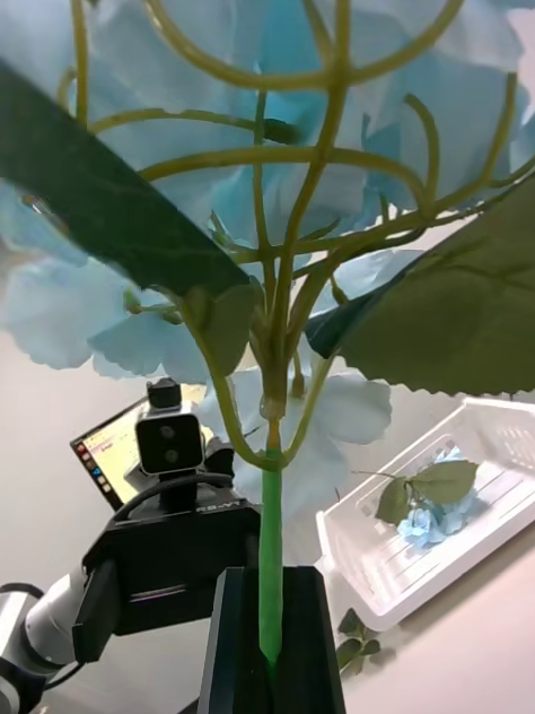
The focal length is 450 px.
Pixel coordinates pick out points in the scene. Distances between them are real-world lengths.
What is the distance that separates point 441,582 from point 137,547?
461mm

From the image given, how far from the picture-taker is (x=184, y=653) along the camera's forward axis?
239.3 centimetres

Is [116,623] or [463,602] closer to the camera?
[116,623]

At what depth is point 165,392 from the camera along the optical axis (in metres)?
0.30

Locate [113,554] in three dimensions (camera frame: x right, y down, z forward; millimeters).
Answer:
(-95, 121, 269)

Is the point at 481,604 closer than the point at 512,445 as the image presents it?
Yes

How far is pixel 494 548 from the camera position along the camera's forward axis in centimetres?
57.0

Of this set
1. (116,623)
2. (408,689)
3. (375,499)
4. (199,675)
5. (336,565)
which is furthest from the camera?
(199,675)

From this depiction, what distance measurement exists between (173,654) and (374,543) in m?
2.16

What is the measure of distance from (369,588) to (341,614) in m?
0.09

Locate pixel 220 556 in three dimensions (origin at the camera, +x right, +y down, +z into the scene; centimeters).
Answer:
(-3.0, 12.6, 27.9)

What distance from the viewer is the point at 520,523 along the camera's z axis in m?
0.57

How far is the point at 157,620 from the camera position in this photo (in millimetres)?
263

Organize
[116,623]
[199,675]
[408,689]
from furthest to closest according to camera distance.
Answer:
[199,675] → [408,689] → [116,623]

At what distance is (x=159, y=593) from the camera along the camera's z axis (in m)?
0.27

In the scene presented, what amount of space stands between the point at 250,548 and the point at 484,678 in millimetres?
345

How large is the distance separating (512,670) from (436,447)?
0.43 meters

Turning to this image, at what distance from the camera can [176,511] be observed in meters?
0.29

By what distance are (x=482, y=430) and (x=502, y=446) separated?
0.169 ft

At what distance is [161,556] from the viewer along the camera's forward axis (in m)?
0.27

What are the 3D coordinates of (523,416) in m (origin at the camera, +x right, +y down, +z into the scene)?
(0.374, 0.087, 0.649)

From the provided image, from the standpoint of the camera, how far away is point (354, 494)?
0.83m

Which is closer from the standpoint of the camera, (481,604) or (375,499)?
(481,604)
